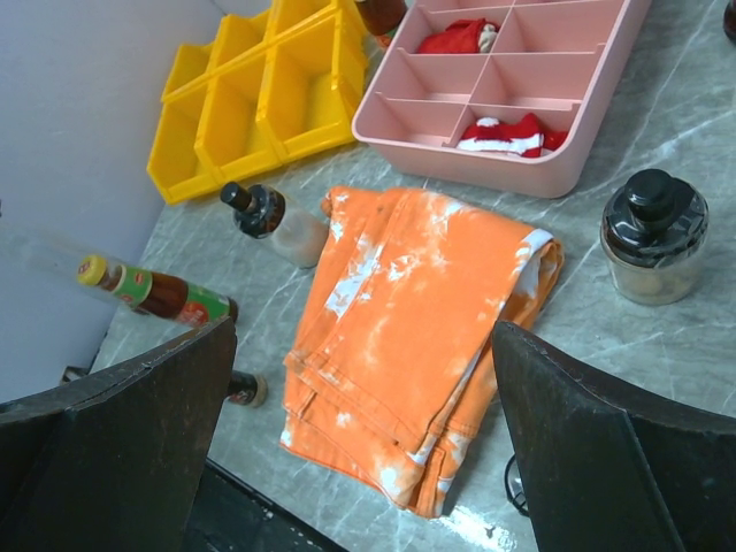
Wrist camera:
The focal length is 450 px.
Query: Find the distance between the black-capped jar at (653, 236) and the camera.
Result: 277 millimetres
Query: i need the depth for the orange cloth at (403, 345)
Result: 428 millimetres
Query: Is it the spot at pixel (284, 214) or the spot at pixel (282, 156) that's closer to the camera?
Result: The spot at pixel (284, 214)
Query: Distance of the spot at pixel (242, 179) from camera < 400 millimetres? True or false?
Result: False
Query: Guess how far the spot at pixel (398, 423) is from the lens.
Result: 396 millimetres
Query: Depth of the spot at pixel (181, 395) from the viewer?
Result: 110 millimetres
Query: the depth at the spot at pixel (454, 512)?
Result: 384 millimetres
